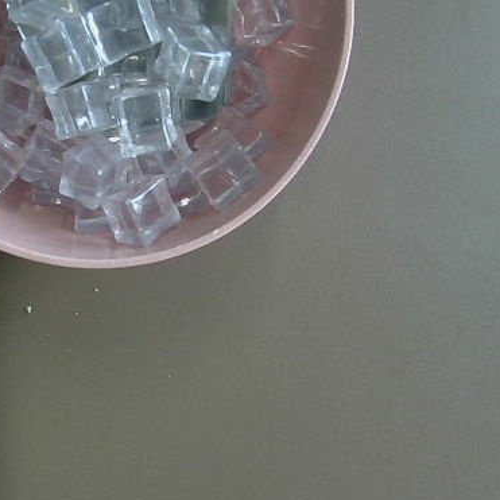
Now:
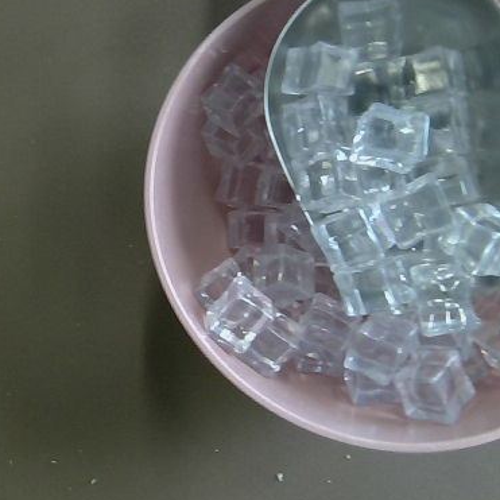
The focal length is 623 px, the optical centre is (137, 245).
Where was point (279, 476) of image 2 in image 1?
[28, 308]
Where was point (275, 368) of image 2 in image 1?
out of view
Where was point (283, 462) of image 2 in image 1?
[34, 297]
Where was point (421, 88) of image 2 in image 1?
out of view
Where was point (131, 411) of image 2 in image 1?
out of view
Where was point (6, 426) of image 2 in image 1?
out of view
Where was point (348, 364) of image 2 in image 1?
[62, 189]
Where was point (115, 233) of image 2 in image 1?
out of view
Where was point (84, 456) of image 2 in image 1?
out of view
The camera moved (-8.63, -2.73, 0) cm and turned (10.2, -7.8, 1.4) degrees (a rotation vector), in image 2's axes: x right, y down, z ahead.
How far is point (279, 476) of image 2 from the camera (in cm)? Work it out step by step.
Match in image 1: (28, 308)
Lens distortion: small
Without the rotation = (28, 308) rotated by (-10.2, 7.8, -1.4) degrees = (115, 423)
Parallax in x = 115 - 279 = -164 px
Pixels from centre = 115 - 137 = -22 px
Depth = (focal length × move right - pixels from centre × move ahead) / parallax = (623 × (-8.63) - (-22) × 0) / (-164) = (-5376.49 - 0) / (-164) = -5376.49 / (-164) = 32.8 cm
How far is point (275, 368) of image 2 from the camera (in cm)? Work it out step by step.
Match in image 1: out of view, so can't triangulate
Estimated depth ≈ 28.1 cm
